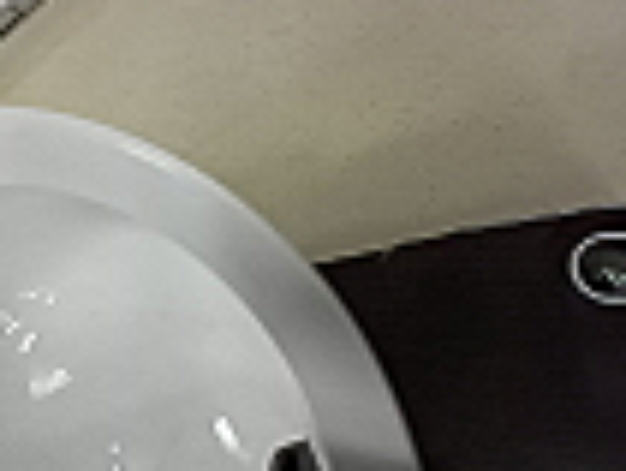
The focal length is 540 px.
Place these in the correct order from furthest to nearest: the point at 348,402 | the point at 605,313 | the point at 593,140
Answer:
the point at 593,140, the point at 605,313, the point at 348,402

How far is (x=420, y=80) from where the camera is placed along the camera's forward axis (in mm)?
828

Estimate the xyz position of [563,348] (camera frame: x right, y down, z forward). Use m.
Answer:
(0.179, 0.082, 0.411)

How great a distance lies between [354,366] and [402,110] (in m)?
0.721

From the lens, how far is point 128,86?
108.4 cm

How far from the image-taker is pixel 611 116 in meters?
0.711

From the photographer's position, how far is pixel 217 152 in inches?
37.66

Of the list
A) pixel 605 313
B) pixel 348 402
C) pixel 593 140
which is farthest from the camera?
pixel 593 140

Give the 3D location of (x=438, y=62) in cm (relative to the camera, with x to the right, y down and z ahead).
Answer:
(18.3, -25.7, 82.2)

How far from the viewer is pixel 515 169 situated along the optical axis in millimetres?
747

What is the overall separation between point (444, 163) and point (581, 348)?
425 millimetres

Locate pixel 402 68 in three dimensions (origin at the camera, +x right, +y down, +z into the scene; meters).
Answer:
(0.135, -0.256, 0.844)

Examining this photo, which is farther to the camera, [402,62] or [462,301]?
[402,62]

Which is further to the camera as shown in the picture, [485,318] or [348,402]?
[485,318]

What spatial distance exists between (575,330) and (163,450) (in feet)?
1.093

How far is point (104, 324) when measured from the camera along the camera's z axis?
18.6 centimetres

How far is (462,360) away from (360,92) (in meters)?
0.542

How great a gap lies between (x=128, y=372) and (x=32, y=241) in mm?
58

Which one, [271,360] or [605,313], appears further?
[605,313]

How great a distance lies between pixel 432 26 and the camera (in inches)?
32.88

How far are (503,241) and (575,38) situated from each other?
445 mm

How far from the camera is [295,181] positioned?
87.9 cm

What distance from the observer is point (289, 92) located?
921mm
